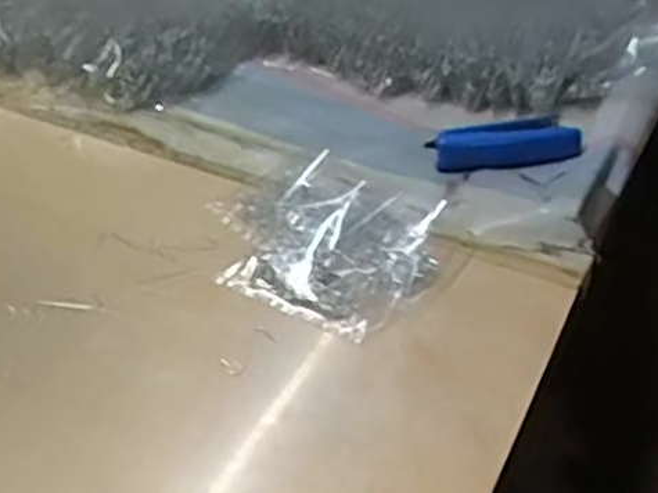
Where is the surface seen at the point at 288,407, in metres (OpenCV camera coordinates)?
(-0.019, 0.077, 0.405)

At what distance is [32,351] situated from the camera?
1.417ft

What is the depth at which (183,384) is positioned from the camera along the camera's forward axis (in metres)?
0.420

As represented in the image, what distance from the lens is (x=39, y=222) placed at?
0.513 metres

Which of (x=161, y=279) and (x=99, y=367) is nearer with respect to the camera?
(x=99, y=367)

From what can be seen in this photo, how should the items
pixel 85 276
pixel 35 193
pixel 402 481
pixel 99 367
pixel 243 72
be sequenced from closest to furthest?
pixel 402 481 → pixel 99 367 → pixel 85 276 → pixel 35 193 → pixel 243 72

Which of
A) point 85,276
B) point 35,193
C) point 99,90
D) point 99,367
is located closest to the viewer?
point 99,367

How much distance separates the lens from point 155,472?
1.239ft

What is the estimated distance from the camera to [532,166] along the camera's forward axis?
575mm

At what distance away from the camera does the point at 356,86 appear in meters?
0.667

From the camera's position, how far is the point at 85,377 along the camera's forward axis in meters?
0.420

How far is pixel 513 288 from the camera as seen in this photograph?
1.590 ft

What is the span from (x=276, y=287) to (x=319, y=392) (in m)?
0.078

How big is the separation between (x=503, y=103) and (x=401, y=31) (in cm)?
9.6

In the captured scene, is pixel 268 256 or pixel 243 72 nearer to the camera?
pixel 268 256

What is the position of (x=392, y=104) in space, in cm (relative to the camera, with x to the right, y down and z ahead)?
(4.9, -10.9, 65.3)

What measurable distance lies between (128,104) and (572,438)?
686 millimetres

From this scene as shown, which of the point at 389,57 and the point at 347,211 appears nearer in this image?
the point at 347,211

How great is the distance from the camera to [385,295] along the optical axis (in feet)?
1.535

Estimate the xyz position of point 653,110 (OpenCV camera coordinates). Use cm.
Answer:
(24.1, -10.1, 62.9)

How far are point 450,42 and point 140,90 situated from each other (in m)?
0.232

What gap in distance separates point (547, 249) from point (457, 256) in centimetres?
5.6

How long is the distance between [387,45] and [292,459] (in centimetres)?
37.4
